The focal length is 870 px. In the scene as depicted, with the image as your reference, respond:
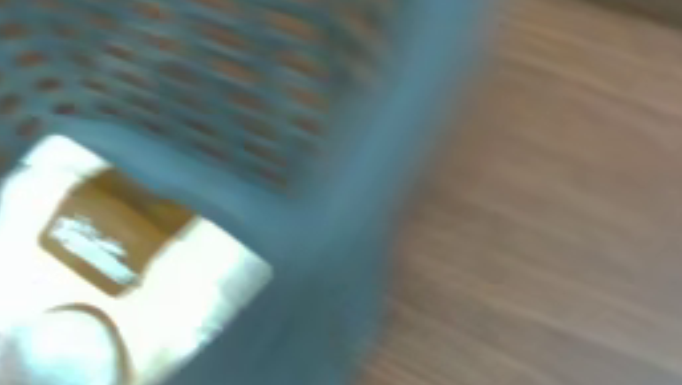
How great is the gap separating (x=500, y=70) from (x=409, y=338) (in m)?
0.159

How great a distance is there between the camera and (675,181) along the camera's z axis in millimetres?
468

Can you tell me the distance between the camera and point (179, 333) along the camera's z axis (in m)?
0.413

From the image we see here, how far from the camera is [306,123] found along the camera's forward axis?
1.185 feet

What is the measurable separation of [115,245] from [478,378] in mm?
193

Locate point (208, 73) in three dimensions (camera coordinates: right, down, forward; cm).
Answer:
(-5.7, -5.0, 36.6)

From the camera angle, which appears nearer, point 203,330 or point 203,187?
point 203,330

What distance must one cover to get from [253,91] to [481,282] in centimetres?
16.9

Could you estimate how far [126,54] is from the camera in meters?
0.392

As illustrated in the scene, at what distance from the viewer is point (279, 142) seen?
391 millimetres

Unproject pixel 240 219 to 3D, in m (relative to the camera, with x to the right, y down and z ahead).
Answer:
(-0.054, 0.014, 0.455)

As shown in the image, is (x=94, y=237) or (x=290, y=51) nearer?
(x=290, y=51)

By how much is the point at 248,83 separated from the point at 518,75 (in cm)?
19.8

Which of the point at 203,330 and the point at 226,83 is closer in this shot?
the point at 226,83

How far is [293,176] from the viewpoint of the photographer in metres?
0.418

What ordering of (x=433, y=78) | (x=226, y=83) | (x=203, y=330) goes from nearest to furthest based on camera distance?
(x=433, y=78) → (x=226, y=83) → (x=203, y=330)

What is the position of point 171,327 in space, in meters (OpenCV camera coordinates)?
(-0.083, 0.066, 0.413)

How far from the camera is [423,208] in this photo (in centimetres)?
48.1

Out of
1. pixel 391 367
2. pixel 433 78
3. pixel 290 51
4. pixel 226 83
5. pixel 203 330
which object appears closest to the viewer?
pixel 433 78

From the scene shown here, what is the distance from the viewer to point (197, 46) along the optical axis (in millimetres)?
350

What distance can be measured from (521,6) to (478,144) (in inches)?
3.46

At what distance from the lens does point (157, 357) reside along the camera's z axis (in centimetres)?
41.1

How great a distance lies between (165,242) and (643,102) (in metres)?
0.256
